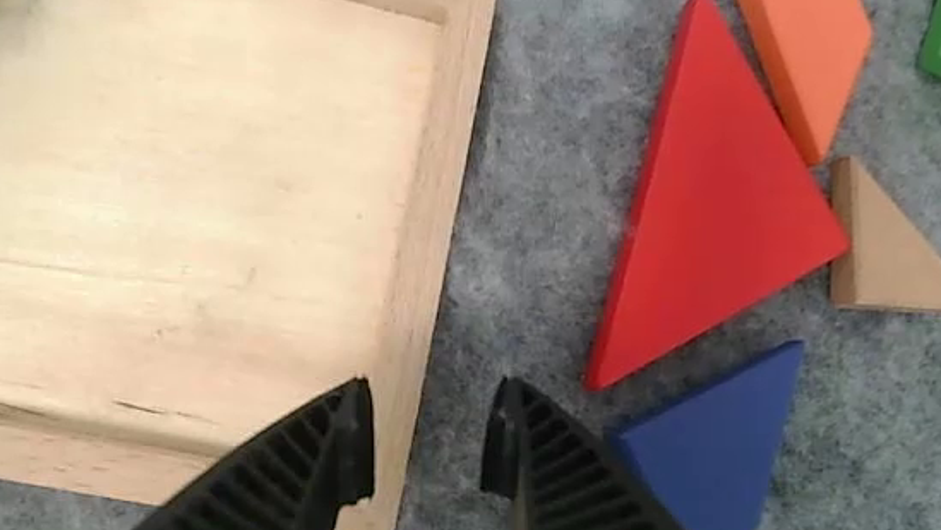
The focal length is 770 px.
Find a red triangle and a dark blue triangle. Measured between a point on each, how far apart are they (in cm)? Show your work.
Red triangle: pixel (720, 196), depth ≈ 17.2 cm
Dark blue triangle: pixel (720, 445), depth ≈ 16.4 cm
Offset in the image plane ≈ 5.4 cm
Depth offset = 17.2 − 16.4 = 0.8 cm
Straight-line distance = √(offset in the image plane² + depth offset²) = √(5.4² + 0.8²) = 5.5 cm
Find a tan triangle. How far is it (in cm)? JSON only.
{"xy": [888, 247], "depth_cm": 17.7}
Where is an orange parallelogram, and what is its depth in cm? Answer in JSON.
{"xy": [804, 7], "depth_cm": 18.4}
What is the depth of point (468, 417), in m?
0.166
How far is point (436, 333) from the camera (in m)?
0.167
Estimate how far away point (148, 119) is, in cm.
16.3
